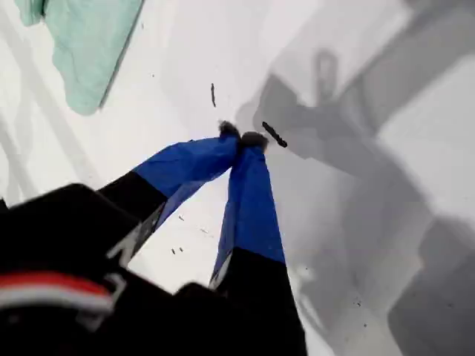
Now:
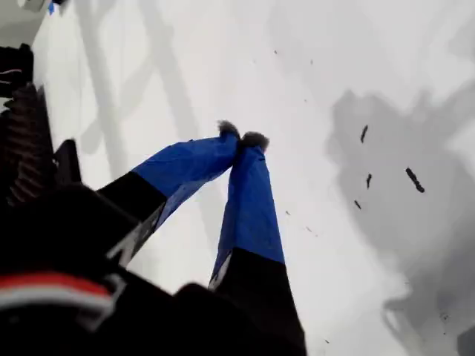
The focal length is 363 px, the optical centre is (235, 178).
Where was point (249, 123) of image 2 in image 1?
[109, 134]
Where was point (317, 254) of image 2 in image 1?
[204, 252]
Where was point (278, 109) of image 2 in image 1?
[125, 108]
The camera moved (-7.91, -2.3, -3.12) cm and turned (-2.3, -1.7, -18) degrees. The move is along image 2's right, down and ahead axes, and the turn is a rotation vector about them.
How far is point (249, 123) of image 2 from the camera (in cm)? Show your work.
Same point in image 1: (109, 134)
Lens distortion: small
Corrected for the turn = (109, 134) rotated by (2.3, 1.7, 18) degrees = (142, 85)
Shift in x = 142 - 249 = -107 px
Pixels from centre = 142 - 235 = -93 px
Depth = (focal length × move right - pixels from centre × move ahead) / shift = (363 × (-7.91) - (-93) × (-3.12)) / (-107) = (-2871.33 - 290.16) / (-107) = -3161.49 / (-107) = 29.5 cm
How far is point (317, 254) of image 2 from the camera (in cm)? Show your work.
Same point in image 1: (204, 252)
Lens distortion: small
Corrected for the turn = (204, 252) rotated by (2.3, 1.7, 18) degrees = (196, 226)
Shift in x = 196 - 317 = -121 px
Pixels from centre = 196 - 235 = -39 px
Depth = (focal length × move right - pixels from centre × move ahead) / shift = (363 × (-7.91) - (-39) × (-3.12)) / (-121) = (-2871.33 - 121.68) / (-121) = -2993.01 / (-121) = 24.7 cm
